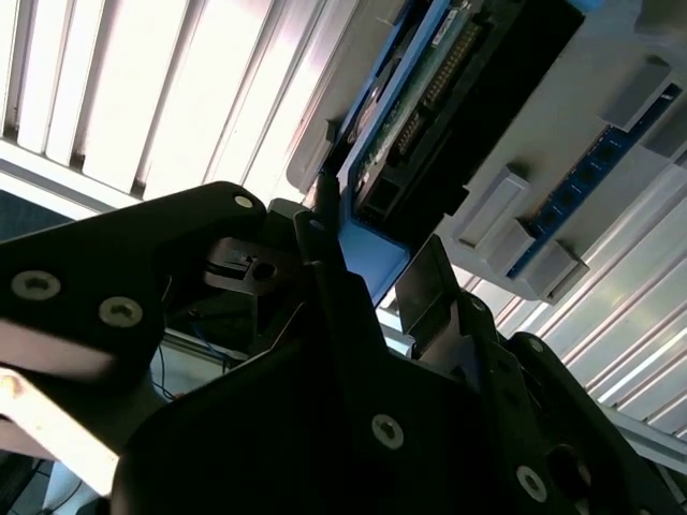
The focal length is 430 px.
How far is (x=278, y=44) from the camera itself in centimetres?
23.4

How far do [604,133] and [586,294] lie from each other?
0.127 metres

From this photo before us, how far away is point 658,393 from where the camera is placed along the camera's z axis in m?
0.372

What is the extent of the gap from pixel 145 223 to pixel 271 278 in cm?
3.2

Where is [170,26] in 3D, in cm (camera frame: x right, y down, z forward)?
(-9.4, -12.5, 22.9)

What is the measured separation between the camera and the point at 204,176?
27.4cm

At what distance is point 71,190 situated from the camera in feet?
0.922

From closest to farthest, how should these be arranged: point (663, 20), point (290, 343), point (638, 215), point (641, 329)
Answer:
point (290, 343), point (663, 20), point (638, 215), point (641, 329)

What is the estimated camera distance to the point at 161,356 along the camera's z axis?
128.7 centimetres

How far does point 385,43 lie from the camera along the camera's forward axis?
21.9 cm

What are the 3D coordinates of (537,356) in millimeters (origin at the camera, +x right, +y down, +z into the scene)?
(51, 27, 111)

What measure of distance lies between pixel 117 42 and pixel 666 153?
1.031 feet

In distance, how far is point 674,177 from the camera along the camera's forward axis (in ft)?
0.886

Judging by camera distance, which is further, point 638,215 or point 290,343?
point 638,215

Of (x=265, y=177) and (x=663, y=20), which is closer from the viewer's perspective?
(x=663, y=20)

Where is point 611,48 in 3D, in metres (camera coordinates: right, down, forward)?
(0.147, -0.113, 0.230)

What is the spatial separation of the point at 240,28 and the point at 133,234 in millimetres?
191

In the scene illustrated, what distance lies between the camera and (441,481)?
6.5 cm

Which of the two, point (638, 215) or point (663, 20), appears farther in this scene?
point (638, 215)

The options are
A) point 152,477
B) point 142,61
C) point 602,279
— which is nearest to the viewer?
point 152,477

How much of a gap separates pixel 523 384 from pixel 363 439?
4.5 centimetres

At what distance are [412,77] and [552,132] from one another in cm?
16.2

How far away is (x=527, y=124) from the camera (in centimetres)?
24.8
